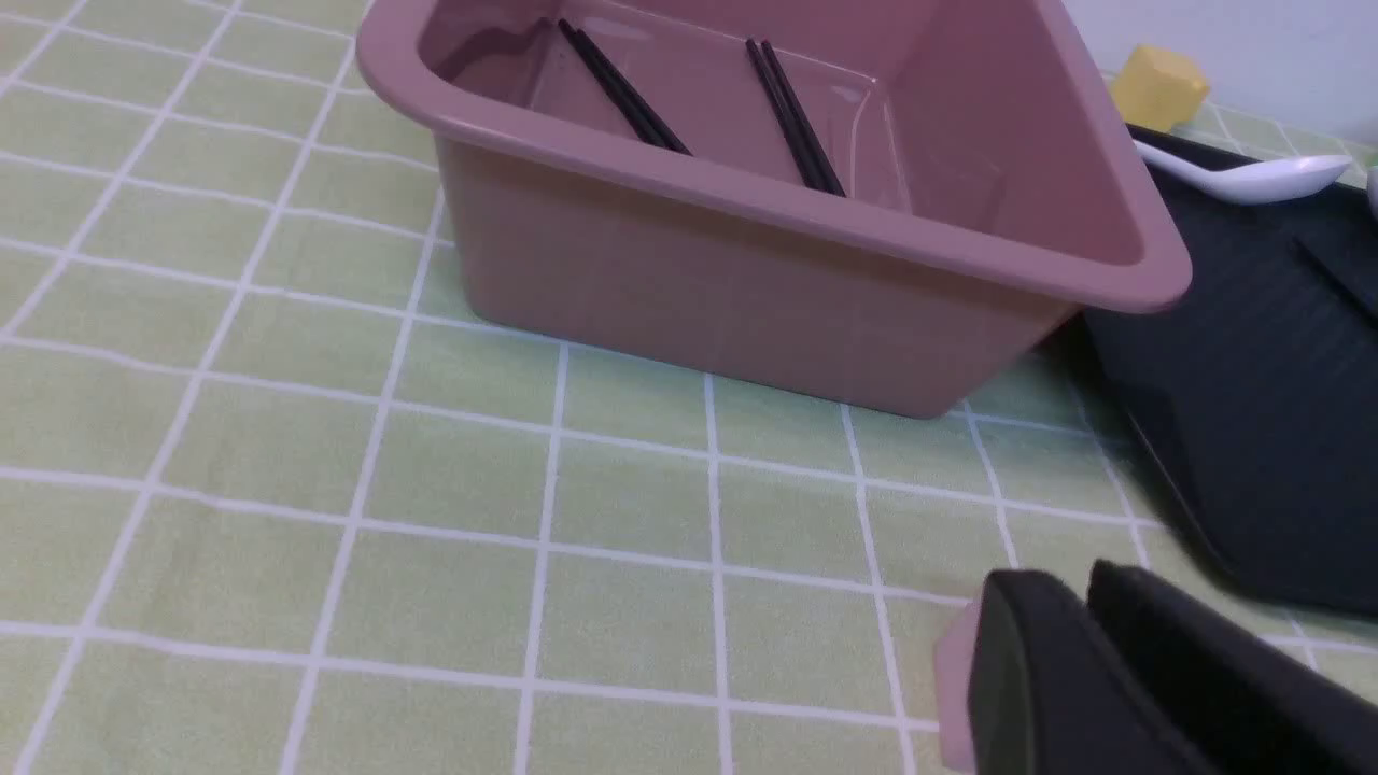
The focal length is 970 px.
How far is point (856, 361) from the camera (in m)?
0.31
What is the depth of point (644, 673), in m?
0.24
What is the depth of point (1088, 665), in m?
0.09
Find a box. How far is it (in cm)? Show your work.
Location: (753, 292)
Endpoints: (449, 208), (1166, 208)
Size in the image = 1166 - 449 = 717 px
Actual size ≈ 21.2 cm
Depth = focal length * actual size / size in the image = 970 * 21.2 / 717 = 28.7 cm
